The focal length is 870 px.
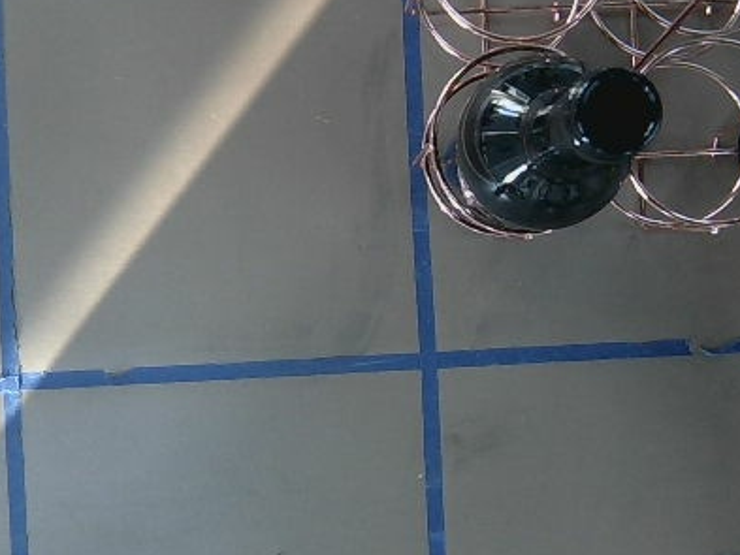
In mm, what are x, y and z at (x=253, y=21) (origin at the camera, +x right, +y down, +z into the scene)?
(-68, -150, 505)

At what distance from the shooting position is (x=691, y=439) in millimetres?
513

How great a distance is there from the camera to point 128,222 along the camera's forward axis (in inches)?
20.09

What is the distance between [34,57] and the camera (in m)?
0.507

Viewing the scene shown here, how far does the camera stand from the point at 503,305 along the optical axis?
0.511 metres

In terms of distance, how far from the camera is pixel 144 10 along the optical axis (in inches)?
19.90

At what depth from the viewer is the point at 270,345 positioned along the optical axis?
513 millimetres

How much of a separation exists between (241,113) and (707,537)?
37.1cm

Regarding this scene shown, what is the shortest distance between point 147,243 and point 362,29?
17.8 centimetres

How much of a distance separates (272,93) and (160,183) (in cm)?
8.4

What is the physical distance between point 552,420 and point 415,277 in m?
0.117

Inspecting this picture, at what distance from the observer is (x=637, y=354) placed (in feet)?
1.677

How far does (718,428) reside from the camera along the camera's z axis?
0.513 metres

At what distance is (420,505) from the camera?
1.692 feet

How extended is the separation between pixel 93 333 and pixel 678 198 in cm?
35.2

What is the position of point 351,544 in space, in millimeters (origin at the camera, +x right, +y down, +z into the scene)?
(-11, 157, 517)

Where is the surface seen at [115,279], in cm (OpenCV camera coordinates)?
(-14.9, 0.1, 51.2)

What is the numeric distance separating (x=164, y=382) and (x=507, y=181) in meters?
0.264
